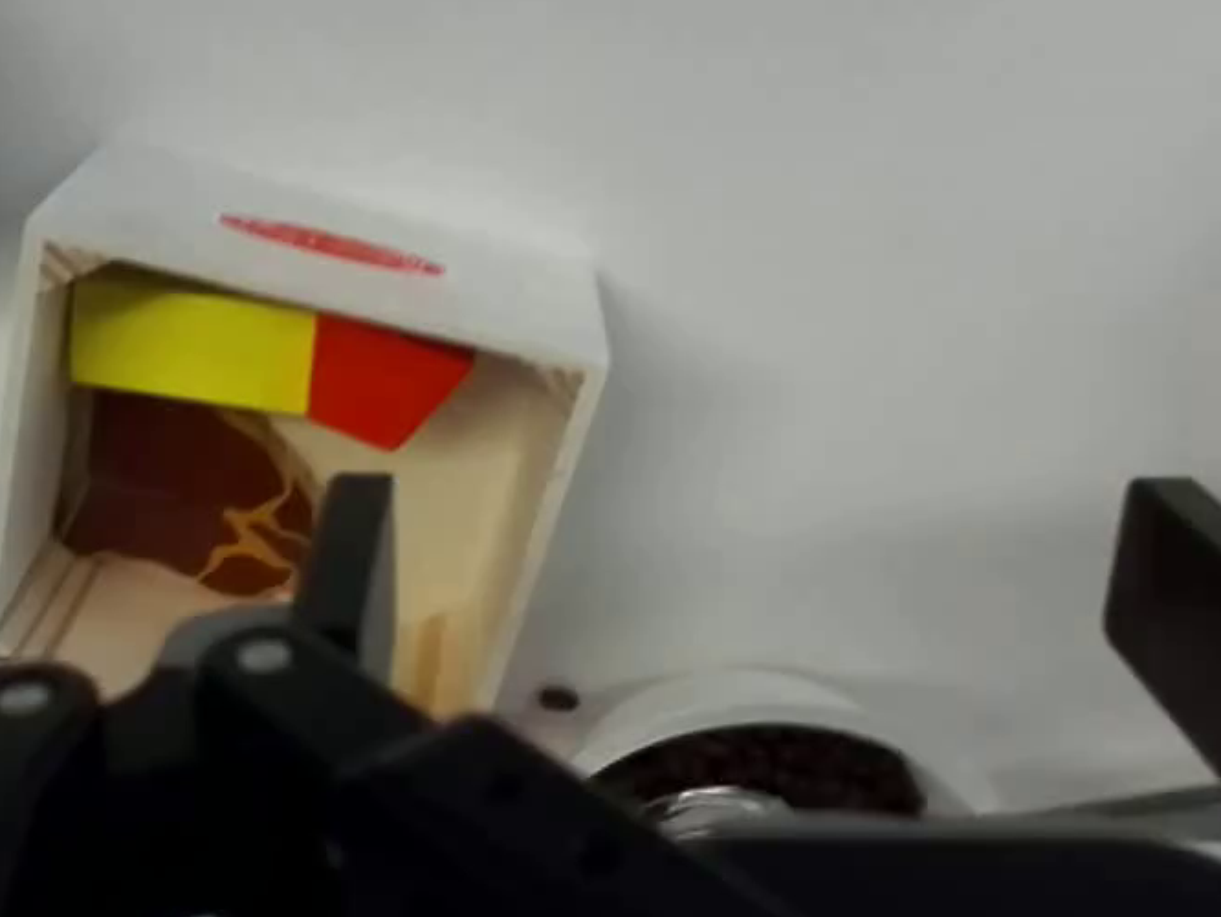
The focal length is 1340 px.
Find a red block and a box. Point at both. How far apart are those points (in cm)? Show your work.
Red block: pixel (385, 373), depth ≈ 33.7 cm
Box: pixel (182, 217), depth ≈ 30.7 cm
Difference in the image plane ≈ 5.7 cm
Depth difference = 33.7 − 30.7 = 3.0 cm
Total distance = √(difference in the image plane² + depth difference²) = √(5.7² + 3.0²) = 6.4 cm
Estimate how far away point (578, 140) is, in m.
0.340
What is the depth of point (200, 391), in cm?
33.2
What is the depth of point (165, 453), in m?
0.369
